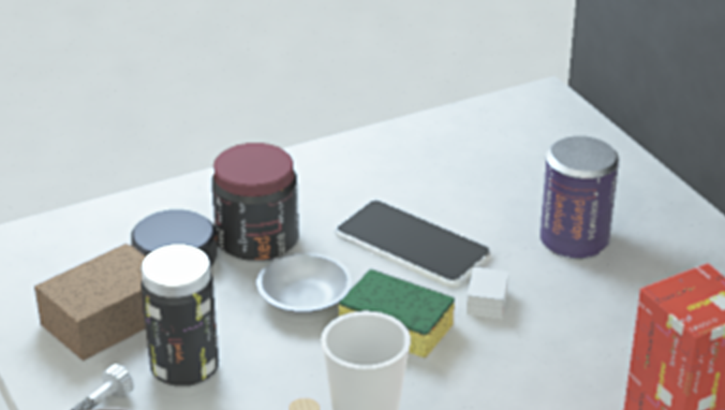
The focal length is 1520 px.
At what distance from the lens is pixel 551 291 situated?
152.0 cm

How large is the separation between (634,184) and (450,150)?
21.2 cm

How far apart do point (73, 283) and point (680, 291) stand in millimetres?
588

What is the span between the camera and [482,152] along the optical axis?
5.675 ft

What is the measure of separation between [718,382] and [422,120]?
688mm

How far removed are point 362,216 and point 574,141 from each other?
9.38 inches

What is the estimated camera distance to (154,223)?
1.555 metres

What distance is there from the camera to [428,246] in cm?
156.9

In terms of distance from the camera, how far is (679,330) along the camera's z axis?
3.757 ft

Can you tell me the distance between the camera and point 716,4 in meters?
1.593

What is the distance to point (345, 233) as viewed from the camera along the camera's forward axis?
62.50 inches

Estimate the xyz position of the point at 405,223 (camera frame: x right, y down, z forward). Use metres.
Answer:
(0.045, 0.020, 1.601)

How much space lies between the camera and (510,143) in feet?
5.729

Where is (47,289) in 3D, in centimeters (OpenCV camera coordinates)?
(-29.3, 7.9, 144.5)

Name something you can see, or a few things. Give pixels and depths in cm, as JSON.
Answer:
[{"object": "cup", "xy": [366, 386], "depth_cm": 126.5}, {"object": "sponge", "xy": [403, 304], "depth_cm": 144.9}, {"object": "phone", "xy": [414, 242], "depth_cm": 157.4}]
